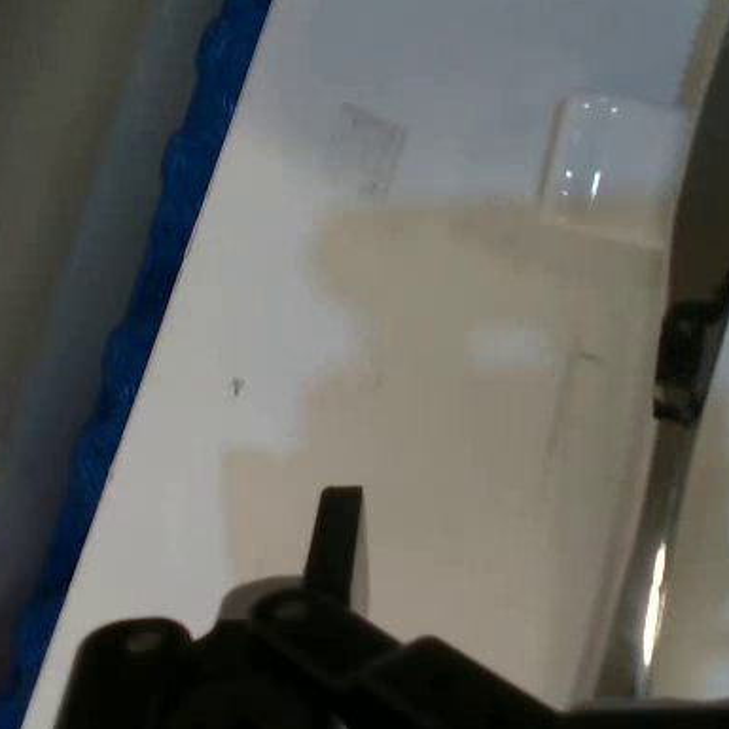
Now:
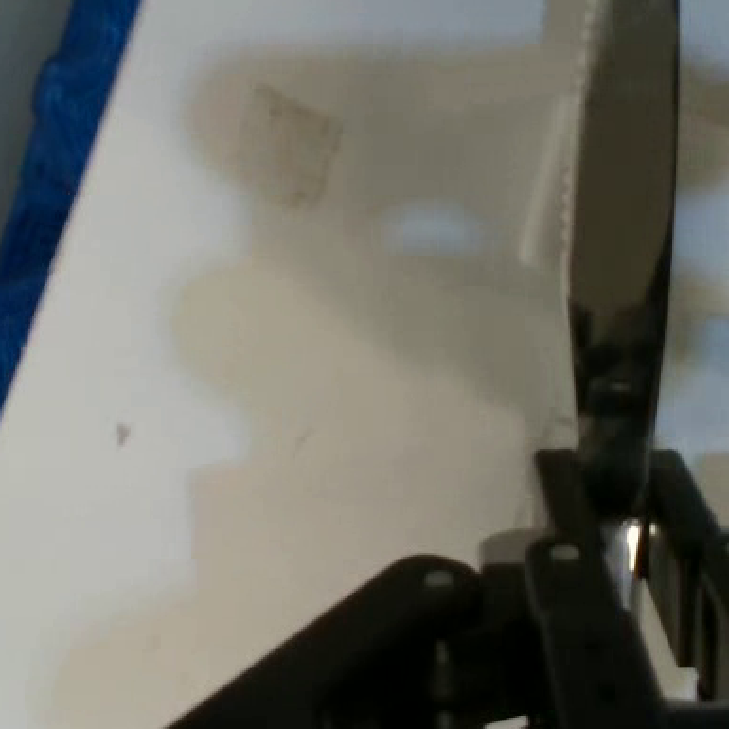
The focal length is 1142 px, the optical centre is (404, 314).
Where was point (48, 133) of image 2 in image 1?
[173, 195]
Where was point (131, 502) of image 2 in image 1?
[246, 437]
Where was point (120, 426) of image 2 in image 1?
[235, 380]
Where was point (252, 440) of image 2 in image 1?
[340, 381]
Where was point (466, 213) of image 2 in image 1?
[503, 191]
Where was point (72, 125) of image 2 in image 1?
[194, 187]
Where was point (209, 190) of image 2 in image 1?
[305, 185]
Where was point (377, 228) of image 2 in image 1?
[434, 207]
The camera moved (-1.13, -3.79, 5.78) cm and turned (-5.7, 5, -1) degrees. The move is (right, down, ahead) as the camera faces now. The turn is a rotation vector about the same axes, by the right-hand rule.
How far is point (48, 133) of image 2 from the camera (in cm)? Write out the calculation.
Match in image 1: (173, 195)
Lens distortion: small
Corrected for the turn = (173, 195) rotated by (5.7, -5, 1) degrees = (66, 69)
Disparity in y = 69 - 133 = -64 px
Pixels from centre = 69 - 314 = -245 px
Depth = (focal length · move down - pixels from centre · move ahead) / disparity = (1142 · (-3.79) - (-245) · 5.78) / (-64) = (-4328.18 - (-1416.1)) / (-64) = -2912.08 / (-64) = 45.5 cm
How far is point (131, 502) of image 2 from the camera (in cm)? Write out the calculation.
Match in image 1: (246, 437)
Lens distortion: small
Corrected for the turn = (246, 437) rotated by (5.7, -5, 1) degrees = (143, 320)
Disparity in y = 320 - 502 = -182 px
Pixels from centre = 320 - 314 = 6 px
Depth = (focal length · move down - pixels from centre · move ahead) / disparity = (1142 · (-3.79) - 6 · 5.78) / (-182) = (-4328.18 - 34.68) / (-182) = -4362.86 / (-182) = 24.0 cm
